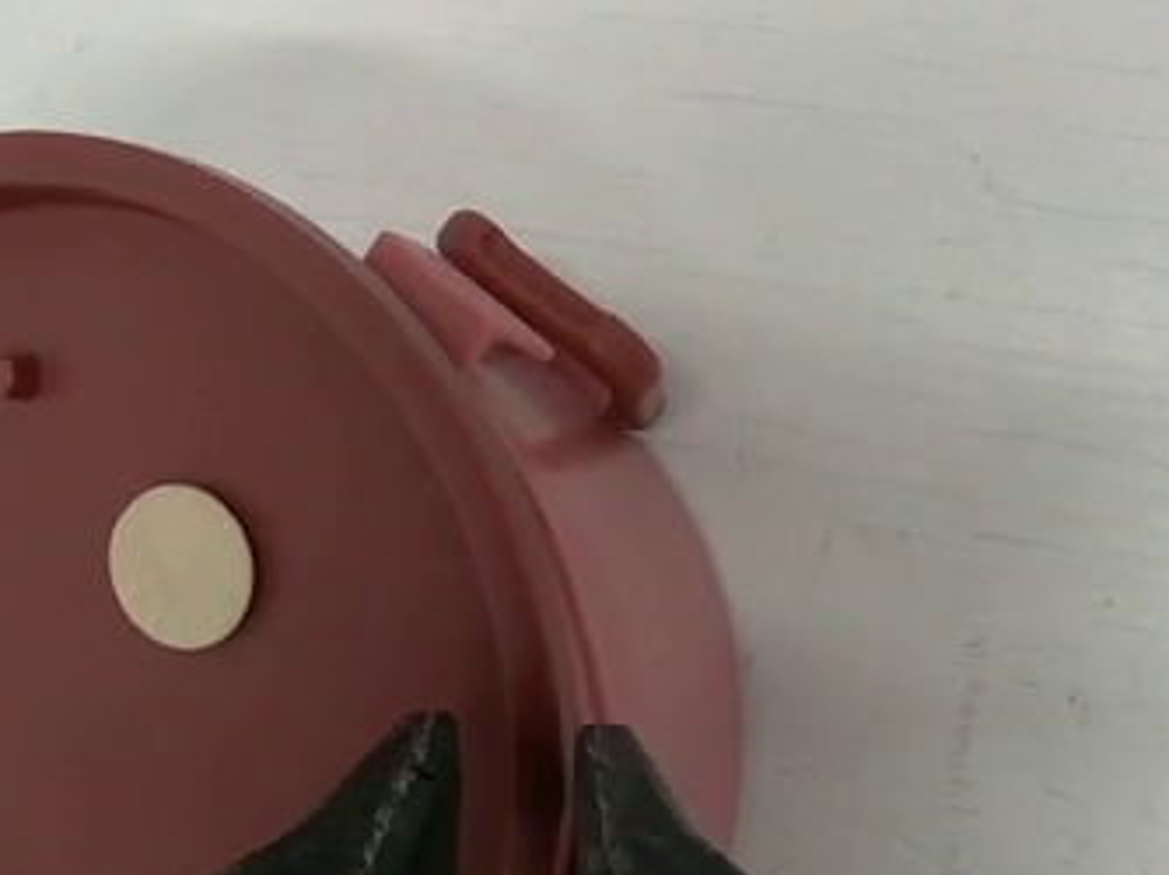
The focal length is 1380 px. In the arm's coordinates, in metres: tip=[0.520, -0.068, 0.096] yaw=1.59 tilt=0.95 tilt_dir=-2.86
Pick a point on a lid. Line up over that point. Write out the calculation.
Lid: at (71, 505)
Where the gripper would land: (528, 748)
Gap right in the image ≈ -0.064 m
Gap up in the image ≈ 0.028 m
Image right, in the arm's axes = (cos(yaw), sin(yaw)) = (cos(1.59), sin(1.59)) = (-0.019, 1.000)
Image up, in the arm's axes = (-sin(yaw), cos(yaw)) = (-1.000, -0.019)
Move = gap right · image right + gap up · image up = -0.064 · (-0.019, 1.000) + 0.028 · (-1.000, -0.019) = (-0.027, -0.065) m
Goal = tip + move = (0.520, -0.068) + (-0.027, -0.065) = (0.493, -0.133) m
Distance to move = √((-0.027)² + (-0.065)²) = 0.070 m
Lined up already (within 0.02 m)? 0.070 ≥ 0.02, so no
